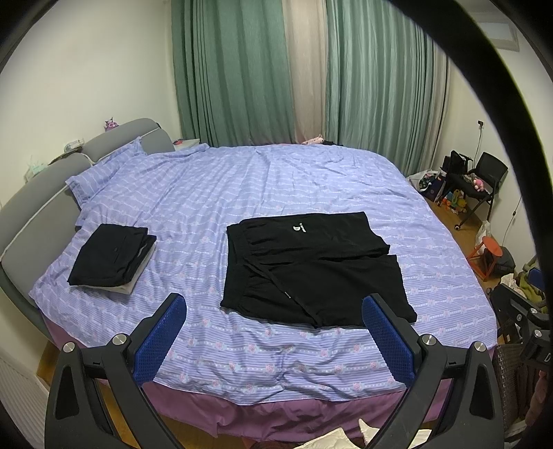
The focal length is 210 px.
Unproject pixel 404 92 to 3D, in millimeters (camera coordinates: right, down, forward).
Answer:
(1492, -1621, 1675)

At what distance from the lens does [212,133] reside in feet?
7.459

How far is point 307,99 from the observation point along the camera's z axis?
1950 millimetres

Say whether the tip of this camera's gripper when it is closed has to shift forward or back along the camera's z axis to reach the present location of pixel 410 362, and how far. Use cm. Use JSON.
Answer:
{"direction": "back", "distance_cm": 7.1}

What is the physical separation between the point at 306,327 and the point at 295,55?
239.8 centimetres

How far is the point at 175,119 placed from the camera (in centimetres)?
220.2

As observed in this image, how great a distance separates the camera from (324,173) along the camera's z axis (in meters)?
1.122

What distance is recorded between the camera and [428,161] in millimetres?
2118

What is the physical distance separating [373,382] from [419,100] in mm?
2726

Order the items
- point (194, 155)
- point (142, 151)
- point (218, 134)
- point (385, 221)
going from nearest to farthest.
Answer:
point (385, 221) < point (142, 151) < point (194, 155) < point (218, 134)

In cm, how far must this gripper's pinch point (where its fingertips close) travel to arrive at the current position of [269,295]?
41.8

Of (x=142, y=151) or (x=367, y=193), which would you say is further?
(x=142, y=151)

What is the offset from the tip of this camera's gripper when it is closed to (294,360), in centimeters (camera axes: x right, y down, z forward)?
(4.8, 24.4, 28.2)

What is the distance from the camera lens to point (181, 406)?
0.358 metres

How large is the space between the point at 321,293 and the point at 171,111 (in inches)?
106.73

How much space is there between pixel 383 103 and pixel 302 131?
104.1 centimetres

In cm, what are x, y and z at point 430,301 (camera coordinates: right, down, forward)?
(46.7, 19.8, 48.3)

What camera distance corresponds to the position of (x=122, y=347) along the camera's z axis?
6.2 centimetres

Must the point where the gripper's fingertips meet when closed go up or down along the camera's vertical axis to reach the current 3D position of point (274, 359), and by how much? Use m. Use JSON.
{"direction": "down", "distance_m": 0.242}

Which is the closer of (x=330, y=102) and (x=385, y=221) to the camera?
(x=385, y=221)

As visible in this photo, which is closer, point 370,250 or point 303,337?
point 303,337

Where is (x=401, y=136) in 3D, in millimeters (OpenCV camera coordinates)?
(1533, -1180, 2012)

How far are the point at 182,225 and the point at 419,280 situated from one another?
2.868 feet

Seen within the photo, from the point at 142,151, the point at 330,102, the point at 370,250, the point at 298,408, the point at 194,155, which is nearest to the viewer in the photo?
the point at 298,408

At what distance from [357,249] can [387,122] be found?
2151 millimetres

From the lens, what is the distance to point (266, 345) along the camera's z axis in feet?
1.433

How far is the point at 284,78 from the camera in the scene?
1.819 meters
